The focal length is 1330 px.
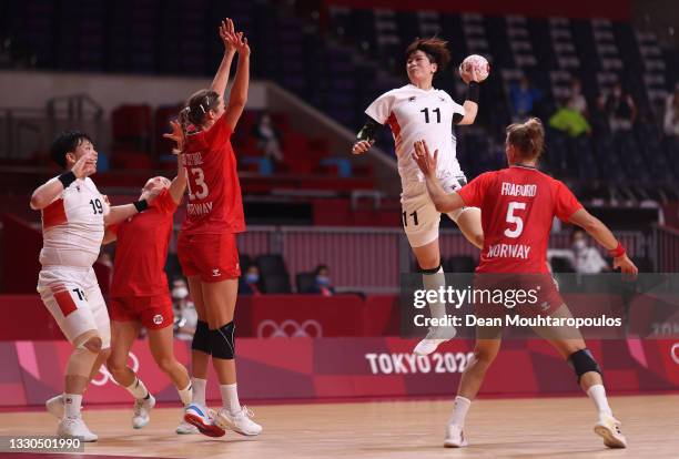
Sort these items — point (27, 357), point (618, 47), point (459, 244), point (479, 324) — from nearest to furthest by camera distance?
point (479, 324) → point (27, 357) → point (459, 244) → point (618, 47)

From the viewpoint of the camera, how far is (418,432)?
35.6ft

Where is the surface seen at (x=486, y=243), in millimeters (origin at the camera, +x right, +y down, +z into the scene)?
(1044, 99, 9469)

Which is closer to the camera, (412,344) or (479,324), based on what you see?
(479,324)

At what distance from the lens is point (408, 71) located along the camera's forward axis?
37.1 feet

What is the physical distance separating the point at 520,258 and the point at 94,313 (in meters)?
3.36

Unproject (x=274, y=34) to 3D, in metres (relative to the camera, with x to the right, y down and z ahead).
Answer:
(-1.41, -4.23, 28.94)

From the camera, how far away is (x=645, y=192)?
25.3 m

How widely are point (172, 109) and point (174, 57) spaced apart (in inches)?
105

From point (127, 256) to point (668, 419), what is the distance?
5.06 meters

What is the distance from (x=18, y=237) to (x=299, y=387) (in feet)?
18.9

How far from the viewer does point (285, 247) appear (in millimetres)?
21312

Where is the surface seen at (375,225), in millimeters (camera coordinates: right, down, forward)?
(626, -67, 23156)

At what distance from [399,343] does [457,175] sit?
6.11 meters

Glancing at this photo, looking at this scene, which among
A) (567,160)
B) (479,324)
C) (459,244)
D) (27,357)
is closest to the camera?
(479,324)

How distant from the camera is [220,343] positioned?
33.9ft

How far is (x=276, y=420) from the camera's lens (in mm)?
12430

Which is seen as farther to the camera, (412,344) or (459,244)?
(459,244)

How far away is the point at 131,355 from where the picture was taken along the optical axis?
15344 millimetres

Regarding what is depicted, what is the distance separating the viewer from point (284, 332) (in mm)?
18078

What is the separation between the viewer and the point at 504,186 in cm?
941

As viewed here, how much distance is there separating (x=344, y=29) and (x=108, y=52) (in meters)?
5.91

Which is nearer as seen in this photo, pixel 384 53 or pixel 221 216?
pixel 221 216
